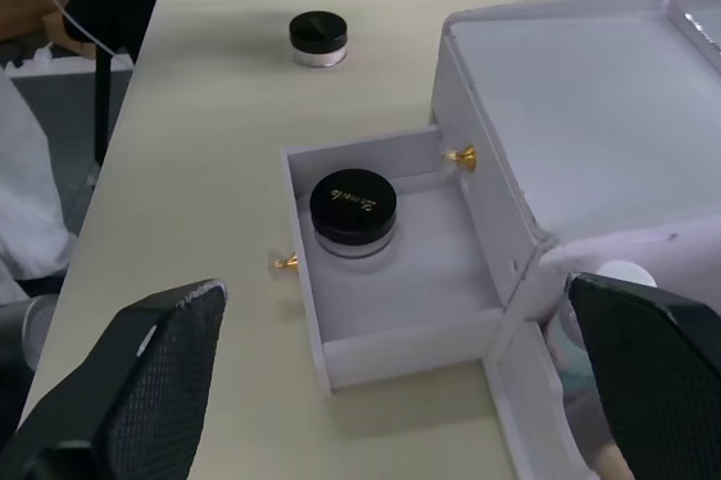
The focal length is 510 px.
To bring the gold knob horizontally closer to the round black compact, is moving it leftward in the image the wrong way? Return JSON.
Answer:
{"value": "no"}
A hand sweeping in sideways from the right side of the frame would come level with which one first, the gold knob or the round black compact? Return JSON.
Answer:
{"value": "the gold knob"}
